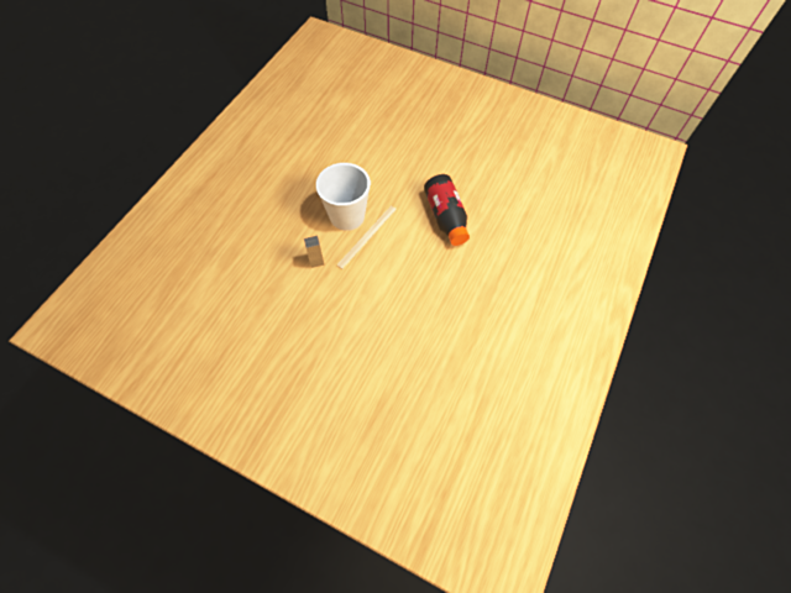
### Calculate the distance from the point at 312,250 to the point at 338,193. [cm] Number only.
12.6

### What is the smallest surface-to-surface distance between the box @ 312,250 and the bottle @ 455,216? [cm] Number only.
18.5

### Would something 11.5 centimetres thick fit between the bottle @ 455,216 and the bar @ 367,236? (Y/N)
N

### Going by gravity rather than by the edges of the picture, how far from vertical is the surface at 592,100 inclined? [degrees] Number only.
0

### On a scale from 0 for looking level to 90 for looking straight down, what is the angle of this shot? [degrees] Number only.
62

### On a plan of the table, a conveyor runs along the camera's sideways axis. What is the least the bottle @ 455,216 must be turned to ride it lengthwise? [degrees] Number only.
74

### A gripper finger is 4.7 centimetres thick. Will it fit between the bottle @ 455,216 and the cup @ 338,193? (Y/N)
Y

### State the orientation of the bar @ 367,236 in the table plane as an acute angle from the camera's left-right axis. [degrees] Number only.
54

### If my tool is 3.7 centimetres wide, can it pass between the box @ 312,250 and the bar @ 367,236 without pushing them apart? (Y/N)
N

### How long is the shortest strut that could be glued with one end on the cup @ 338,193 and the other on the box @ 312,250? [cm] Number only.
4.7

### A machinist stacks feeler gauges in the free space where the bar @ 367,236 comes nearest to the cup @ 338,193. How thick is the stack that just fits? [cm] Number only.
1.7

